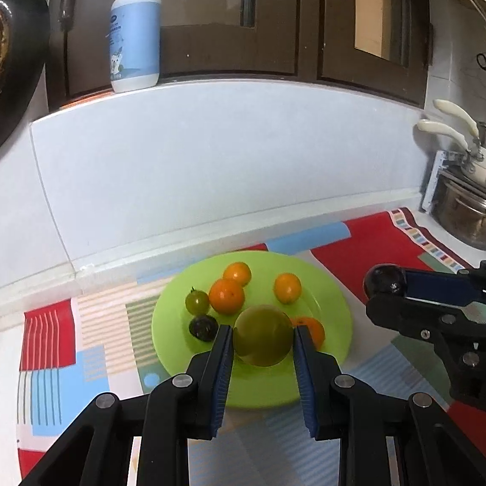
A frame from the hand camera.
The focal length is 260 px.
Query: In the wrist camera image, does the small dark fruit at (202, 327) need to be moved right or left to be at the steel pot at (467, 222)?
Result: right
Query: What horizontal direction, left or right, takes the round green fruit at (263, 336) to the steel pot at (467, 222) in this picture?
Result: right
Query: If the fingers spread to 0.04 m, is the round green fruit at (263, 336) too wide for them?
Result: no
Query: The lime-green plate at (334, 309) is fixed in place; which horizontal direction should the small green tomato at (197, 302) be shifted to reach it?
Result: right
